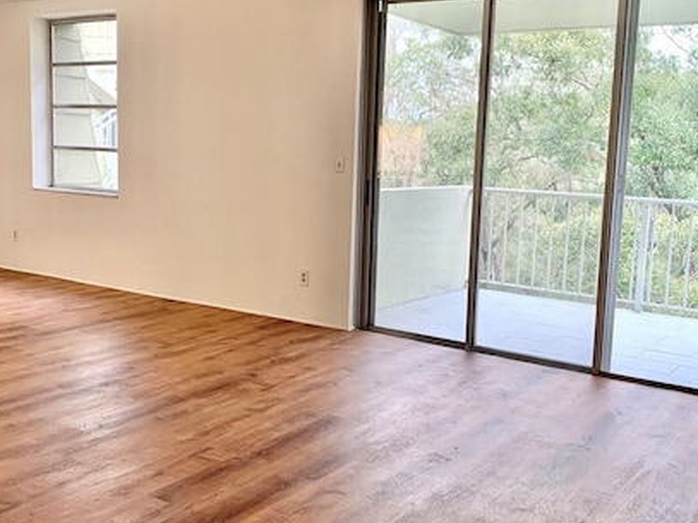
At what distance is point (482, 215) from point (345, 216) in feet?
3.16

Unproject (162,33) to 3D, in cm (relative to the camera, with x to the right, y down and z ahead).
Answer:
(-143, -174, 617)

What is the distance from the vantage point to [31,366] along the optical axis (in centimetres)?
439

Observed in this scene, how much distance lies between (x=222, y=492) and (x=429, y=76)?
3.18 metres

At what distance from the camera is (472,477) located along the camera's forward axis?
307 centimetres

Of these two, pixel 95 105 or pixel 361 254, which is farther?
pixel 95 105

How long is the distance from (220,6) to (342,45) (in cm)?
110

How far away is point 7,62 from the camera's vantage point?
7279 mm

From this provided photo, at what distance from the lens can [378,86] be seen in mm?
5304

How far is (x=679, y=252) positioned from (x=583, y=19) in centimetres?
178

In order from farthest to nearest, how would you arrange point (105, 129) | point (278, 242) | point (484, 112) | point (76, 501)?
1. point (105, 129)
2. point (278, 242)
3. point (484, 112)
4. point (76, 501)

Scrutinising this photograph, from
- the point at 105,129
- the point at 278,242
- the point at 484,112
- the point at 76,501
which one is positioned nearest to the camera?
the point at 76,501

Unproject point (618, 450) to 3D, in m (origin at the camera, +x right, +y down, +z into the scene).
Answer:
(1.14, 0.80, 3.39)

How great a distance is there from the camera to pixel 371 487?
2.95m

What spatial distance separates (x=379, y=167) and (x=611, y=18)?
1699mm

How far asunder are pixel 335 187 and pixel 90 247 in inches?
102

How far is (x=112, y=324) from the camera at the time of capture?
5416 millimetres

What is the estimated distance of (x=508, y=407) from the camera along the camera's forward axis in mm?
3924

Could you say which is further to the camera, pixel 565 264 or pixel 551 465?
pixel 565 264

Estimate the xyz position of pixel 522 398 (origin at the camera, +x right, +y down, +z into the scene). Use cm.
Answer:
(87, 69, 406)

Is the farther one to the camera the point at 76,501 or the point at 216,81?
the point at 216,81

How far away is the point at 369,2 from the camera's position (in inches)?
206

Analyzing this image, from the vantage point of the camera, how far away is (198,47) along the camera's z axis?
598cm
